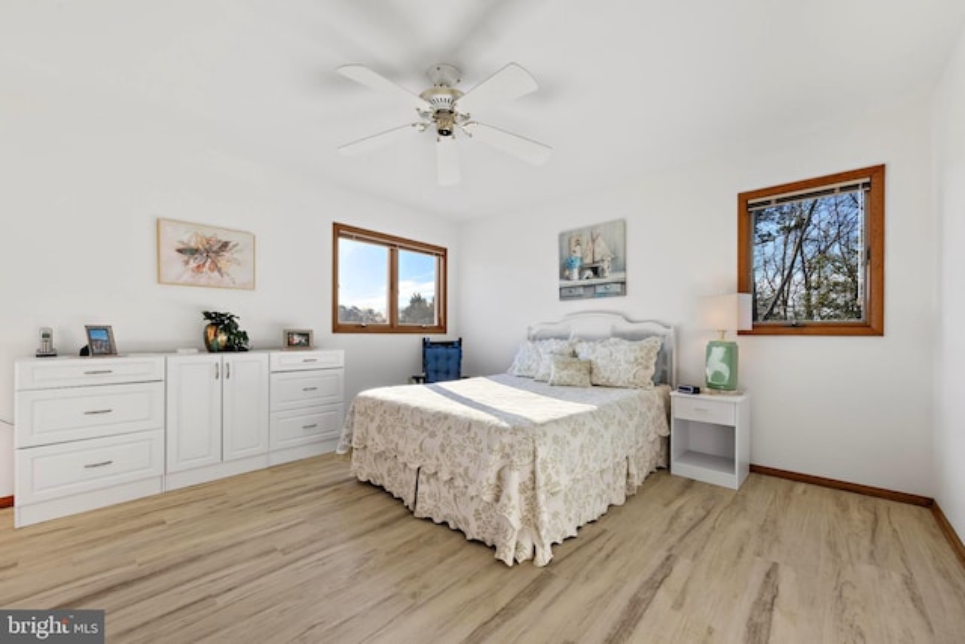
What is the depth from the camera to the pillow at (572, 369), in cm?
350.2
